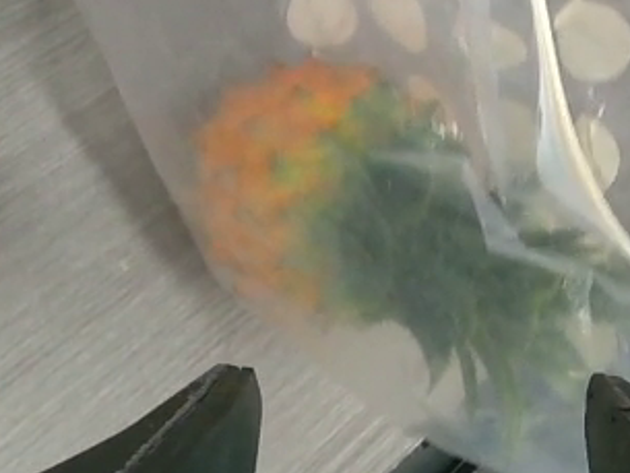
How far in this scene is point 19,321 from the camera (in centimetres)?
33.5

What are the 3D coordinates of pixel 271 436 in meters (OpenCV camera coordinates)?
(-0.020, 0.096, 0.390)

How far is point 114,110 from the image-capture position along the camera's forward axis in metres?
0.34

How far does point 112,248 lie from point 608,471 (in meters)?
0.26

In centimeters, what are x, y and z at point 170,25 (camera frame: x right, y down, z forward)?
(-5.7, -8.5, 34.6)

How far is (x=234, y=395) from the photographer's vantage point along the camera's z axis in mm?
131

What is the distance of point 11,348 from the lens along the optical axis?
334 mm

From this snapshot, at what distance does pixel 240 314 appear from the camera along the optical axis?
0.38 metres

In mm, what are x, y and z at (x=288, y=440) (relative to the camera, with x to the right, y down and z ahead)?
(-13, 99, 395)

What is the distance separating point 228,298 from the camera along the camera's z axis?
373 mm

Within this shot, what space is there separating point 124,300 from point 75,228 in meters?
0.04

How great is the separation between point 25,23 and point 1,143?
0.150 ft

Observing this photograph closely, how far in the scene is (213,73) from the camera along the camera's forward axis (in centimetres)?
35.1

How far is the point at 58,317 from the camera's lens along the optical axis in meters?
0.34

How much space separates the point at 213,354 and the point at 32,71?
0.14m

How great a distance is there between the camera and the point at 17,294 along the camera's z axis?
13.13 inches

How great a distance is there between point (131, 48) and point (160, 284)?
9.7 centimetres

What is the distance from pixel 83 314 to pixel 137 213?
0.05 meters
